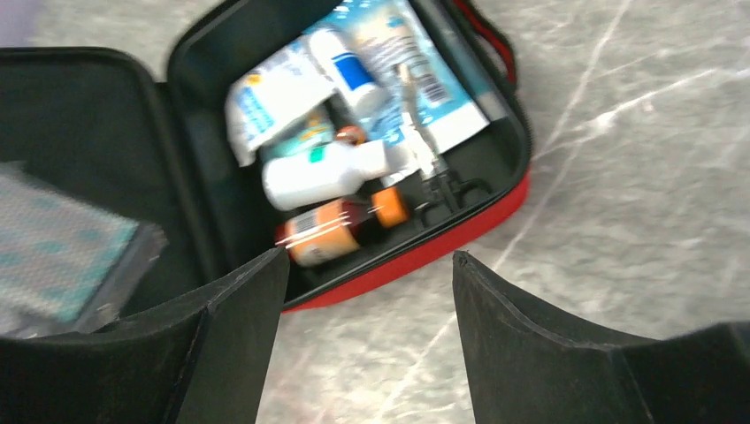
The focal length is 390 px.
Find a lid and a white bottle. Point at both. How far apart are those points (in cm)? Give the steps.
Lid: pixel (392, 212), depth ≈ 28.3 cm
White bottle: pixel (310, 177), depth ≈ 30.0 cm
Offset across the image ≈ 6.9 cm
Depth offset = 30.0 − 28.3 = 1.7 cm
Distance = √(offset across the image² + depth offset²) = √(6.9² + 1.7²) = 7.1 cm
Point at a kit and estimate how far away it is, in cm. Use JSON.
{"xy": [371, 132], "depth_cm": 32.6}
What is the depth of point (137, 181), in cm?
26.6
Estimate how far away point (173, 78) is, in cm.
31.6
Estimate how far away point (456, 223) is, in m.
0.230
